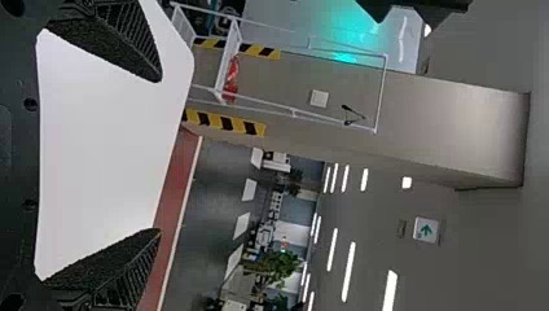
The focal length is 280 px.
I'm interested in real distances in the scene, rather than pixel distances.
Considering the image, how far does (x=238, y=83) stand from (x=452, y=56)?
9.165 feet

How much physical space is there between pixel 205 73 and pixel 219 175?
249.6 centimetres

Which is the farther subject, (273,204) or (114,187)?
(273,204)

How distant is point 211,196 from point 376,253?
2888 mm

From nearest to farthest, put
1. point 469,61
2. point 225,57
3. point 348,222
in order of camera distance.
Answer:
1. point 225,57
2. point 469,61
3. point 348,222

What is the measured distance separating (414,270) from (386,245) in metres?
1.081

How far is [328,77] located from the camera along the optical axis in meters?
2.188

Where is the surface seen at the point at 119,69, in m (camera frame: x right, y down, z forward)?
(-0.234, -0.129, 0.421)

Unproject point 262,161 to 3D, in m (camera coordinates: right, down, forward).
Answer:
(-0.410, 0.230, 9.271)

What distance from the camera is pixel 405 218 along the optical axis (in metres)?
3.818

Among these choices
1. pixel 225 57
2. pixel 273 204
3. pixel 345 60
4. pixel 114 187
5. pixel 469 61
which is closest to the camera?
pixel 114 187

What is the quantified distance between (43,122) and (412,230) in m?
3.917

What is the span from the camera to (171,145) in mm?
634

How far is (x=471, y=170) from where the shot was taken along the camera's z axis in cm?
200.2

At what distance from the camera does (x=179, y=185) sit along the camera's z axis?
9.617 feet

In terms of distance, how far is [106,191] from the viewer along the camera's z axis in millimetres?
445

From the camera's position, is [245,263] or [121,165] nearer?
[121,165]

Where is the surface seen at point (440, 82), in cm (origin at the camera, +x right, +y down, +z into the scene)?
(127.2, -55.2, 213.0)

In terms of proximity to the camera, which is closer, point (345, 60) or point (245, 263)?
point (345, 60)

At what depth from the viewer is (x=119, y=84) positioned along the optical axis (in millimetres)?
429

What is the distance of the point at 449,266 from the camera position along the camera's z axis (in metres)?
2.611

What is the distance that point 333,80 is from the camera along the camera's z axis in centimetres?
217.9

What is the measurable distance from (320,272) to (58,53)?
993.5cm
